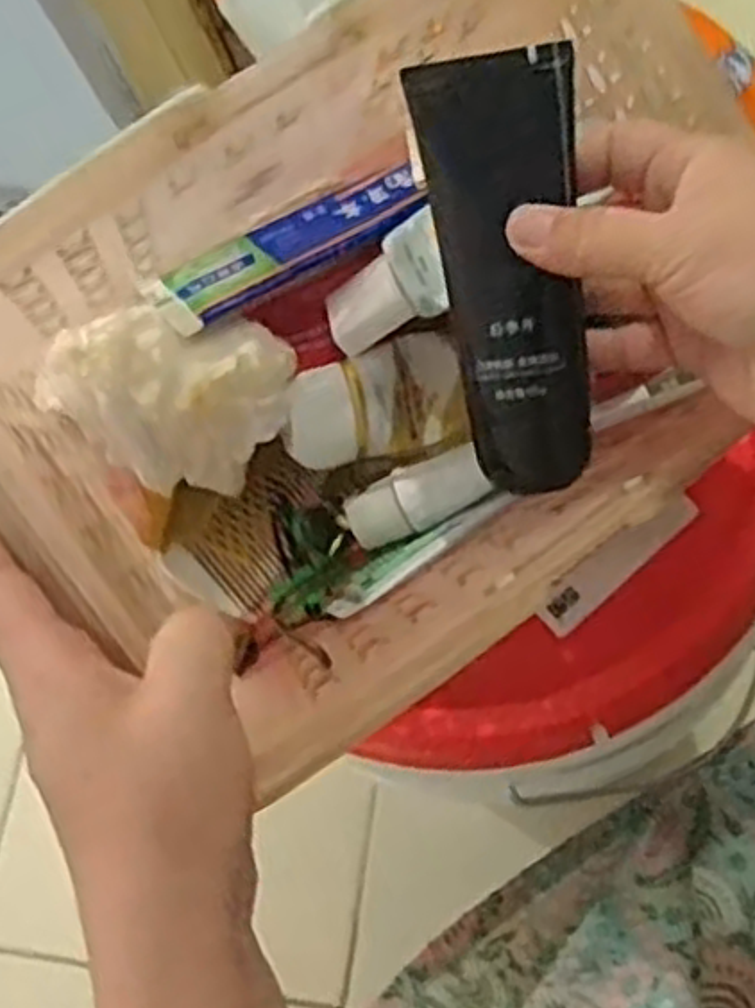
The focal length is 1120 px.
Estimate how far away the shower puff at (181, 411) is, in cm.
41.3
